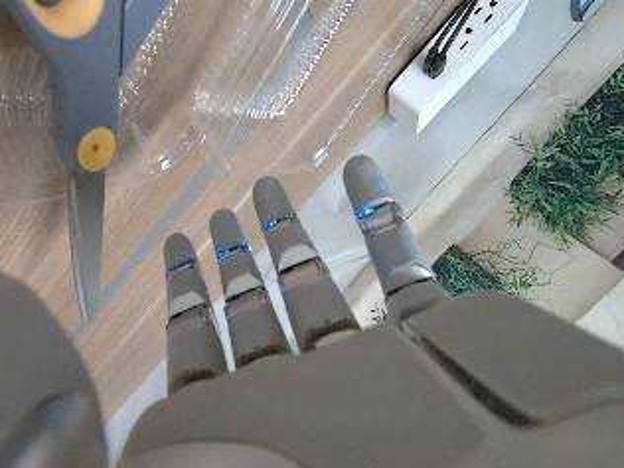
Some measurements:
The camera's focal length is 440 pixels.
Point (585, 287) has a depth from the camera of 53.4cm.
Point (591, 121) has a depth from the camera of 56.8cm.
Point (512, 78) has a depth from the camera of 57.8cm.
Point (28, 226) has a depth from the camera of 19.8cm.
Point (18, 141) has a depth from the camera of 16.0cm.
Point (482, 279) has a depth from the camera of 54.6cm.
